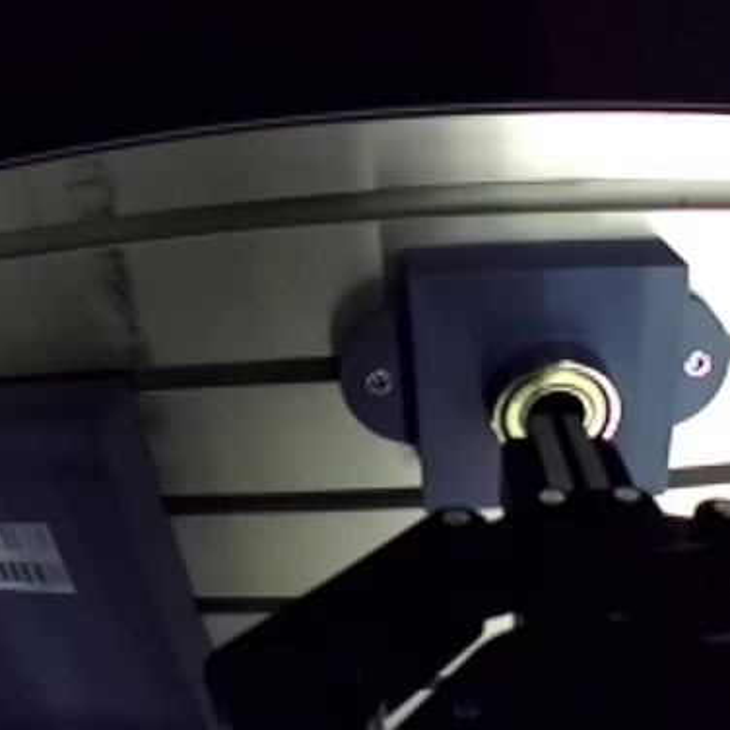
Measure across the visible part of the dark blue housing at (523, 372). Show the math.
Real size ≈ 11.7 cm
Edge pixels: (341, 385), (726, 359)
Size in the image = √((726 - 341)² + (385 - 359)²) = 386 px
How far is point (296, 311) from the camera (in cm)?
21.8
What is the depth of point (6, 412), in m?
0.21
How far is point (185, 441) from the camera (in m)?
0.24
